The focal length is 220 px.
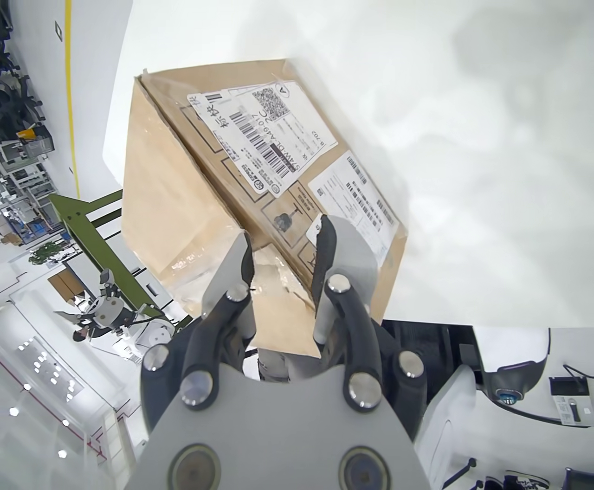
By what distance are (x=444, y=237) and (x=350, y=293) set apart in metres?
0.216

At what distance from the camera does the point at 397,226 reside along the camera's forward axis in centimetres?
24.5

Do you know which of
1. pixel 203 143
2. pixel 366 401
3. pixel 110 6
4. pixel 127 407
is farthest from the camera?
pixel 127 407

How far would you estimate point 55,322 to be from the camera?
4.313 m

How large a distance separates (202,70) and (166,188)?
0.283 ft

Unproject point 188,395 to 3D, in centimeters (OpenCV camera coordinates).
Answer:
(-2.4, 3.9, 5.2)

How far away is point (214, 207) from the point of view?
14.0 centimetres

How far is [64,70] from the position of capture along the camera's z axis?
166.5 centimetres

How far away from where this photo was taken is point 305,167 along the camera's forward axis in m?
0.181

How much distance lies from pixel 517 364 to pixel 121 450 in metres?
6.772

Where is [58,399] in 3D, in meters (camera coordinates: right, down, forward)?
(-4.922, 3.556, 4.202)

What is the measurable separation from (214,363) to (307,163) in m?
0.161

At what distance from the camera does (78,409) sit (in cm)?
439.5

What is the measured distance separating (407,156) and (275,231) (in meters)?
0.162

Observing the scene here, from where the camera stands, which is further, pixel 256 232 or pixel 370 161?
pixel 370 161

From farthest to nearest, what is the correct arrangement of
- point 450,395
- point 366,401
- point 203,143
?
point 450,395, point 203,143, point 366,401

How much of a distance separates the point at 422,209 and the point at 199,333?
0.806ft

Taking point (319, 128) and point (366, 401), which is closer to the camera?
point (366, 401)

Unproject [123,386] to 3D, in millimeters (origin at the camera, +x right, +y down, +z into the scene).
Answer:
(-3743, 3468, 4769)

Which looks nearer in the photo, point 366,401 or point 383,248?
point 366,401

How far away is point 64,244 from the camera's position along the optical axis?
169.48 inches

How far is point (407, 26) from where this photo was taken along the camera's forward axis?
0.156m

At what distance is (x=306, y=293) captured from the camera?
0.471 feet
